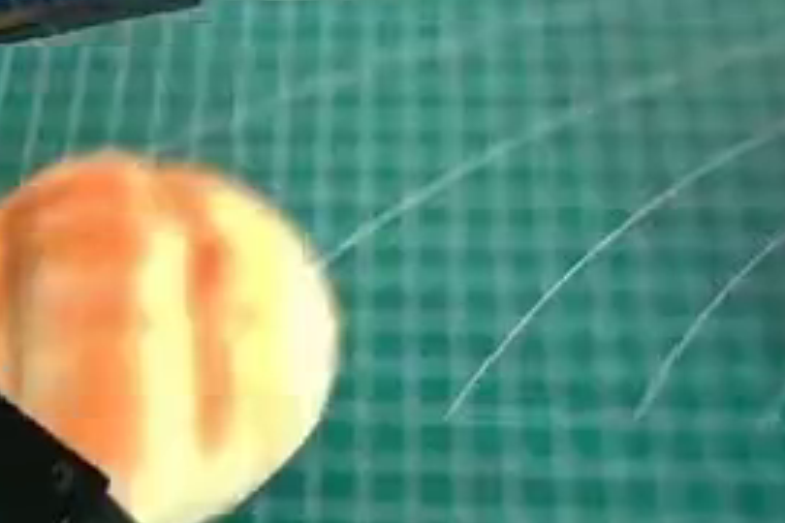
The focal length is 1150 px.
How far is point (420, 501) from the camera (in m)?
0.223
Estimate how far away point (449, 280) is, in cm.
24.6
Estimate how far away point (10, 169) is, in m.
0.268
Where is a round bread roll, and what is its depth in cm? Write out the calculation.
Position in the image: (158, 312)
Opposite edges: (24, 187), (292, 454)
Size in pixels = √((292 − 24)² + (454 − 187)²) = 378 px
Actual size ≈ 7.2 cm
Depth = focal length × actual size / size in pixels = 1150 × 7.2 / 378 = 21.9 cm
